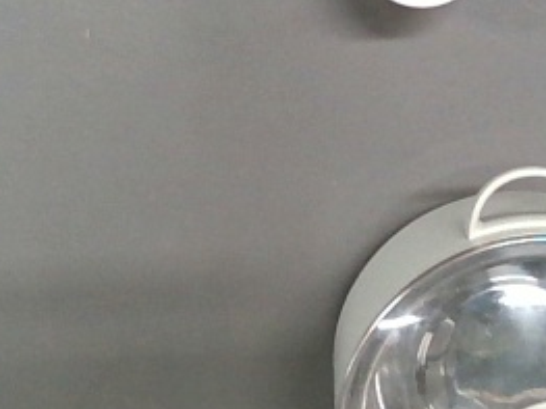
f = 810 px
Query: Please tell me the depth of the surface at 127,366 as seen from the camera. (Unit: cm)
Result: Looks like 61.6 cm.
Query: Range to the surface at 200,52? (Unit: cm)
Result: Depth: 56.4 cm.
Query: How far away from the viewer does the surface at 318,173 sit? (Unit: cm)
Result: 57.4 cm from the camera.
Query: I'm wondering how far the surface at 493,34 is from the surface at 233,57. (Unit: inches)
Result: Around 7.1 in, point to point.
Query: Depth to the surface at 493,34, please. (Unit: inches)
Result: It's about 21.5 in away.
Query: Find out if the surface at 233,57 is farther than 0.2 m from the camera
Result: Yes
